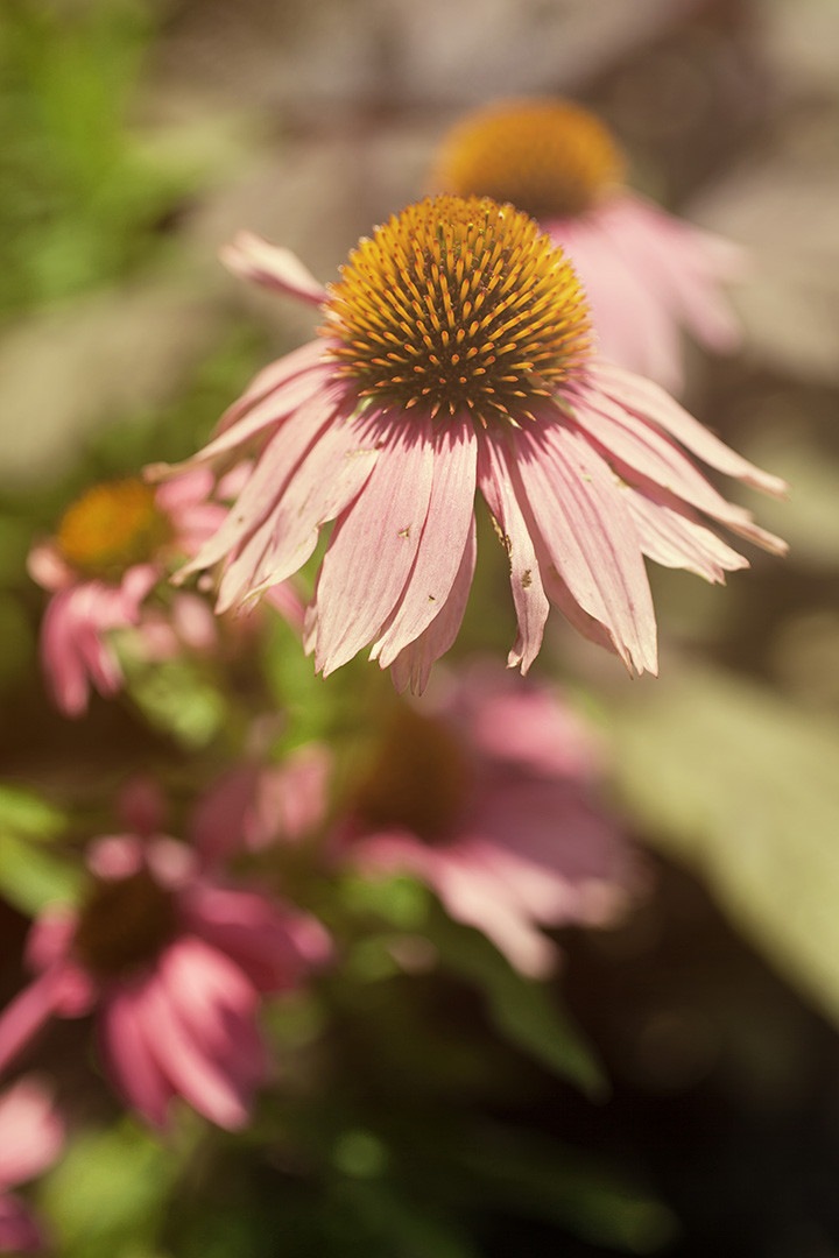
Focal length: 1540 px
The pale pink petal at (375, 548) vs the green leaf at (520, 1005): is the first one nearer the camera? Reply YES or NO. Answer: YES
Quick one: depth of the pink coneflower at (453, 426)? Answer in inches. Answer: Depth: 7.3 in.
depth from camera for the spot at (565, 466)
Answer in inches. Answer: Its depth is about 7.3 in.
